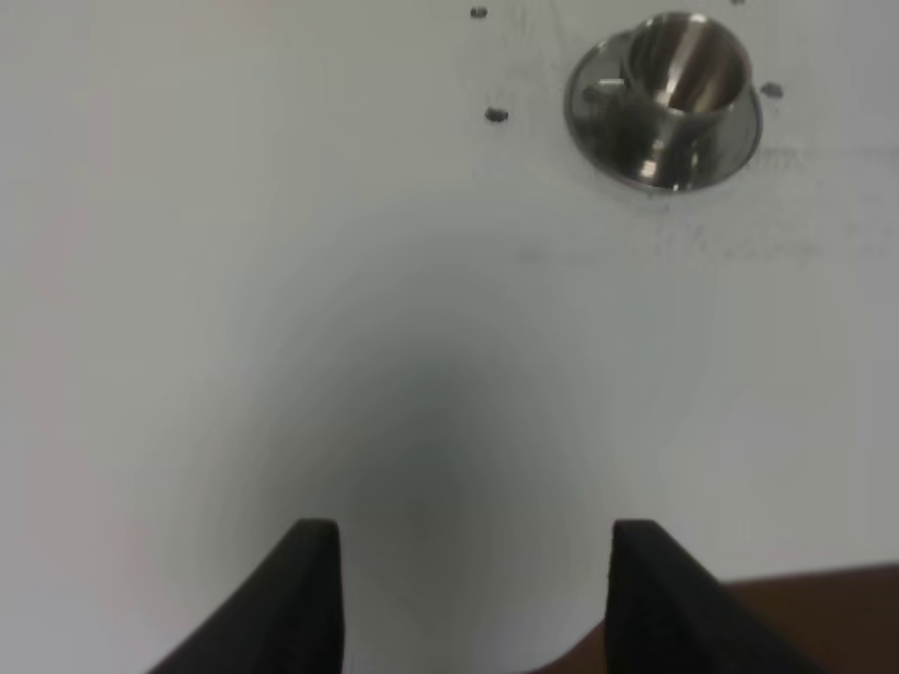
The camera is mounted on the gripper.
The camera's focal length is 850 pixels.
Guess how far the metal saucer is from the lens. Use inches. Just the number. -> 15.7
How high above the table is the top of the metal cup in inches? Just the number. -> 1.8
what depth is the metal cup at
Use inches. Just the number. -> 15.1
